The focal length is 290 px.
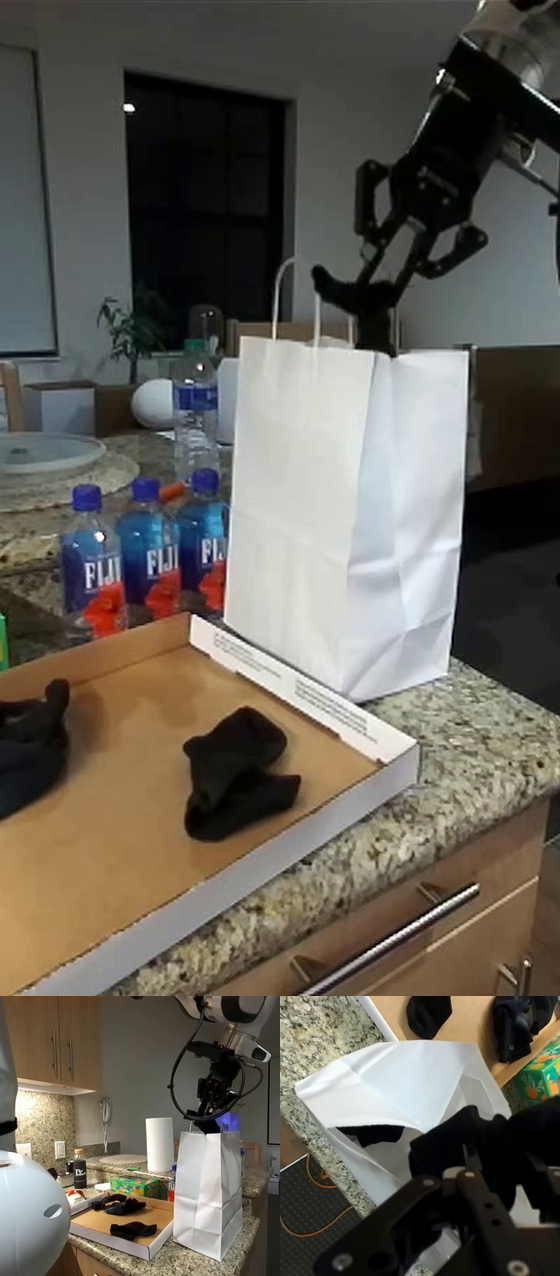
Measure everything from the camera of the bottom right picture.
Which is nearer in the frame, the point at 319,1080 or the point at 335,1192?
the point at 319,1080

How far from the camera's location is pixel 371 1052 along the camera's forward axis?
38.4 cm

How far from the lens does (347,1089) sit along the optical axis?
30.6 centimetres

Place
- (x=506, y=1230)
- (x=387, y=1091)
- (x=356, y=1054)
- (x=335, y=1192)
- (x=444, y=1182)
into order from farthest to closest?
(x=335, y=1192) > (x=356, y=1054) > (x=387, y=1091) > (x=444, y=1182) > (x=506, y=1230)

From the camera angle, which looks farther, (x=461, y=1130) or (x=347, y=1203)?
(x=347, y=1203)

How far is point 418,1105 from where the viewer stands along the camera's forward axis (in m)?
0.23

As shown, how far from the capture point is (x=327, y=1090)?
0.31 m

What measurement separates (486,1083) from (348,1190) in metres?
0.40

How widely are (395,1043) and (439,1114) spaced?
184 mm

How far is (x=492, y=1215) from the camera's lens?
9.1 centimetres

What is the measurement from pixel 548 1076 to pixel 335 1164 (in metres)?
0.44

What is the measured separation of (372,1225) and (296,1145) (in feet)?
4.25

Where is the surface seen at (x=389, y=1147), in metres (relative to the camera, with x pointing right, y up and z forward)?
(-0.054, -0.022, 0.528)

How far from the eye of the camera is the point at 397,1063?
0.31m

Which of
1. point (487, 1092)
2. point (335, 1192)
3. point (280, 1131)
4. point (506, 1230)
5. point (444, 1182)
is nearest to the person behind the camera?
point (506, 1230)

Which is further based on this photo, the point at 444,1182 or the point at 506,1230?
the point at 444,1182

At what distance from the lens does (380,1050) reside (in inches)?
14.65

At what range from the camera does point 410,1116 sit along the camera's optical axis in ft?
0.72

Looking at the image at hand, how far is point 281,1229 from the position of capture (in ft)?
4.32

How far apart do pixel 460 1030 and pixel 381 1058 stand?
0.26 m

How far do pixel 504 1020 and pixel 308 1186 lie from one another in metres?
1.11

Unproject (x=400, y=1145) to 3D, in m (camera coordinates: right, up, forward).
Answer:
(-0.036, -0.017, 0.534)

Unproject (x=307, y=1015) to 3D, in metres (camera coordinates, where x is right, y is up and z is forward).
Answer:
(-0.168, 0.182, 0.450)
